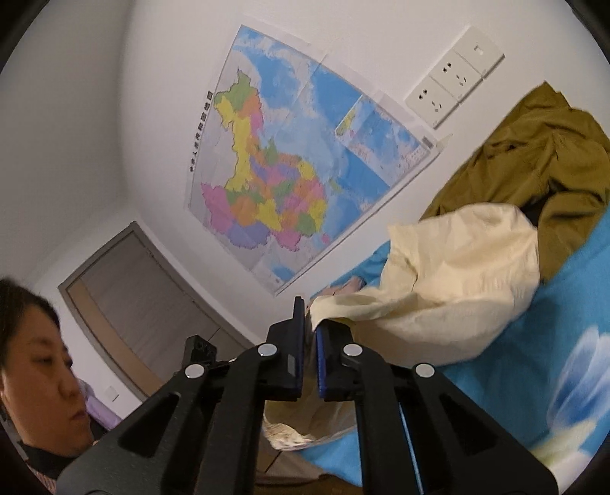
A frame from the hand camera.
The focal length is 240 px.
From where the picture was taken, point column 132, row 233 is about 1548 mm away.
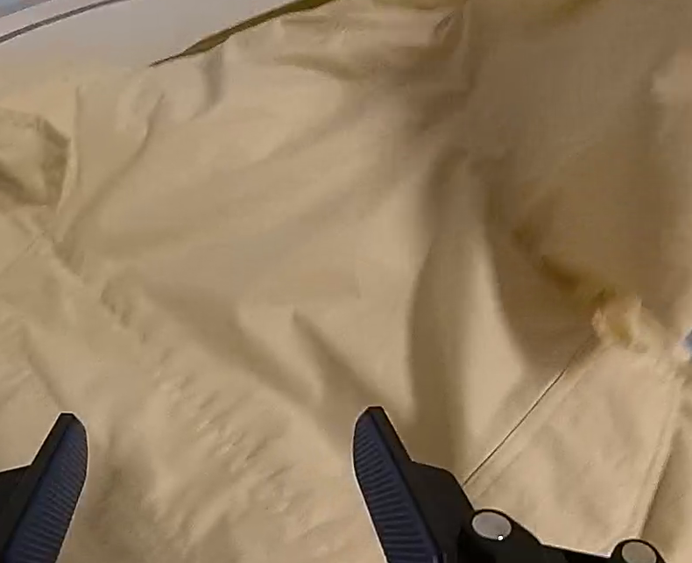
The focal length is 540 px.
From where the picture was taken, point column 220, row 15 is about 421 mm away.
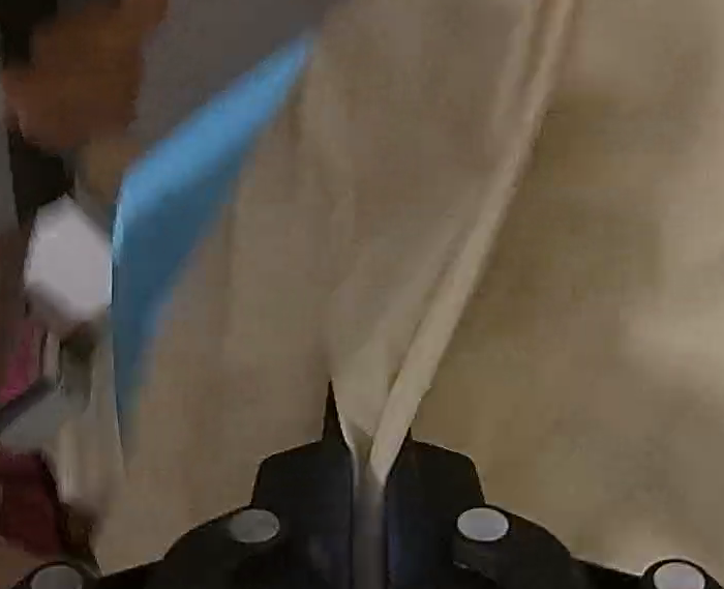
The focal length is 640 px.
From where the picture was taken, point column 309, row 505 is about 89 mm away.
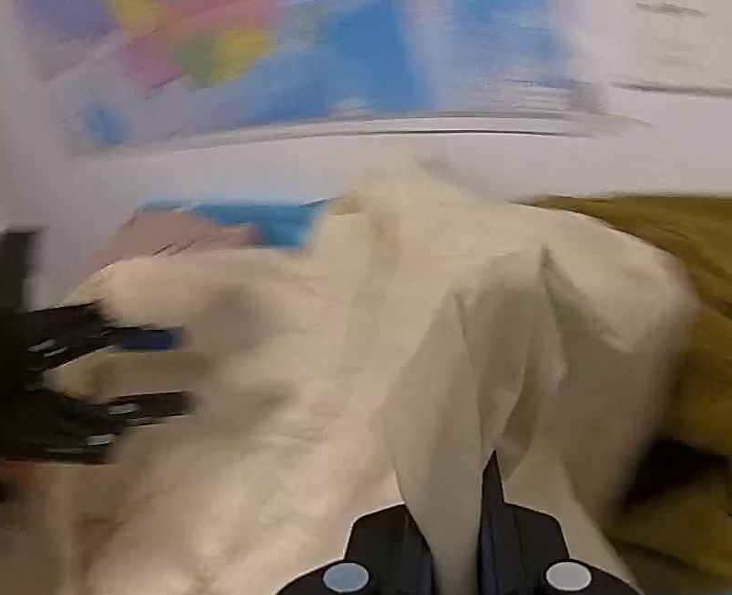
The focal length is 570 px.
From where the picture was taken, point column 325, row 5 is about 502 mm away.
